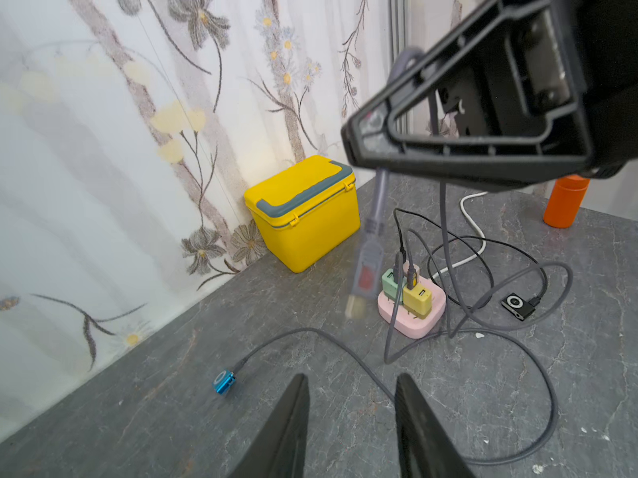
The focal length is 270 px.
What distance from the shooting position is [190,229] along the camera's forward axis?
1.957ft

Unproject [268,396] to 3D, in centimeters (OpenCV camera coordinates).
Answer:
(-1.5, 4.4, 8.3)

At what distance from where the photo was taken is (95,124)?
1.489ft

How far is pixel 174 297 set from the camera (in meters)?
0.61

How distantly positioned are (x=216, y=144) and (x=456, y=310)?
556mm

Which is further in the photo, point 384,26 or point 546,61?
point 384,26

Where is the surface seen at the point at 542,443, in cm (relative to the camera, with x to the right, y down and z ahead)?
(26.2, 22.5, 28.8)

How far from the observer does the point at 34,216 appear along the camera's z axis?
44.3 centimetres

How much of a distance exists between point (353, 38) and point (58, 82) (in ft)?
2.02

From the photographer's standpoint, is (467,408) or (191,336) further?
(191,336)

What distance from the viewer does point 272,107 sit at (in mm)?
626

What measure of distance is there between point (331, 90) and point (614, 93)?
71.6cm

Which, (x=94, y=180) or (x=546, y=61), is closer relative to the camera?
(x=546, y=61)

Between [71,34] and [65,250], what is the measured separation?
0.978ft

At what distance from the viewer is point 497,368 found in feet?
1.19

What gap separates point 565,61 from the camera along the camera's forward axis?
0.08 metres

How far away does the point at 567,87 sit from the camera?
81 mm

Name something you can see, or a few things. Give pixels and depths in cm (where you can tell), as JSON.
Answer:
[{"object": "grey cable", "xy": [380, 194]}, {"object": "dark counter", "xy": [579, 373], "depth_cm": 33.1}]
